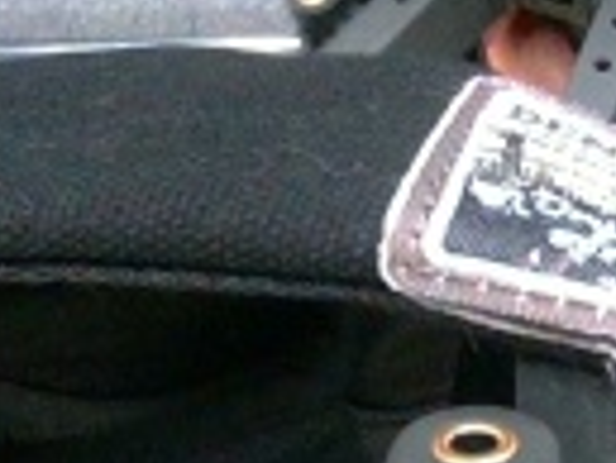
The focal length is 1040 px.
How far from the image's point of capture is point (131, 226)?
0.07m

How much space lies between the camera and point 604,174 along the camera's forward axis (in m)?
0.08

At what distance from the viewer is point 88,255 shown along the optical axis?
0.07 m

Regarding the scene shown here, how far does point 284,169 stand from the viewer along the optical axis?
0.248 ft

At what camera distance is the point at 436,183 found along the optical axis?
73 millimetres

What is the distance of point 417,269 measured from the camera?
7.0 cm

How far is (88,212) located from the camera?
0.249 ft

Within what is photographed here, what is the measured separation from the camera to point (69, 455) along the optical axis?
0.17 m
